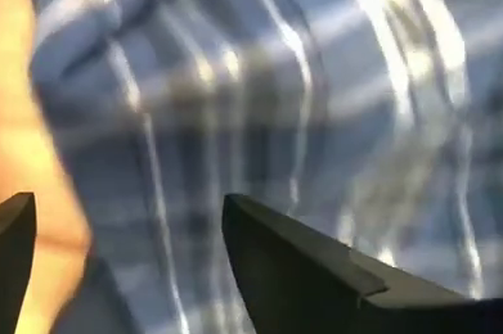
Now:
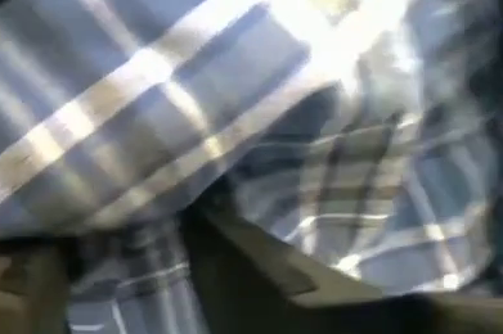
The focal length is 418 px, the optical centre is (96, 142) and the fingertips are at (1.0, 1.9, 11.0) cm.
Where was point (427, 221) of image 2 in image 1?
[467, 237]
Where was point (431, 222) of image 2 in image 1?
[470, 239]
